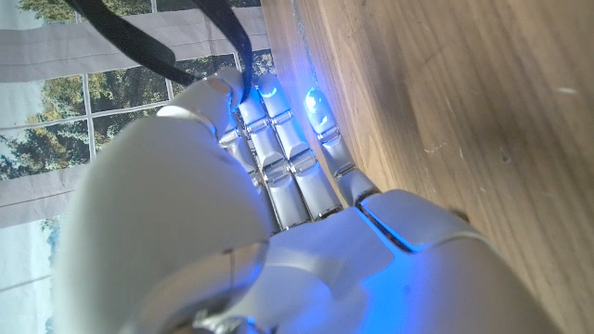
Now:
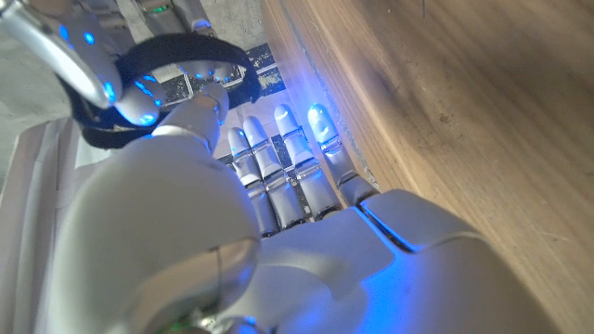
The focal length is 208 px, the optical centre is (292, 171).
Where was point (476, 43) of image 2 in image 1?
out of view
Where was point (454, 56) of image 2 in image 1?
out of view
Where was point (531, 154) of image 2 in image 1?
[400, 18]
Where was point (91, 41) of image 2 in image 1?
out of view
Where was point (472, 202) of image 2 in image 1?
[369, 76]
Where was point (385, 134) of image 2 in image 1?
[329, 33]
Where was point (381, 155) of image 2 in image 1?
[325, 56]
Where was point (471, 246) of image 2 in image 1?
on the gripper
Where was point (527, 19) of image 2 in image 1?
out of view
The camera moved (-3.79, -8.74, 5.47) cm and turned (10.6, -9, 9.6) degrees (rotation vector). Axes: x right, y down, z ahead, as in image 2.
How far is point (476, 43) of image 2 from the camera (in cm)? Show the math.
Match in image 1: out of view, so can't triangulate
Depth by eye ≈ 12.5 cm
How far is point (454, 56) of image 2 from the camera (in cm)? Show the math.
Match in image 1: out of view, so can't triangulate
Depth by eye ≈ 14.0 cm
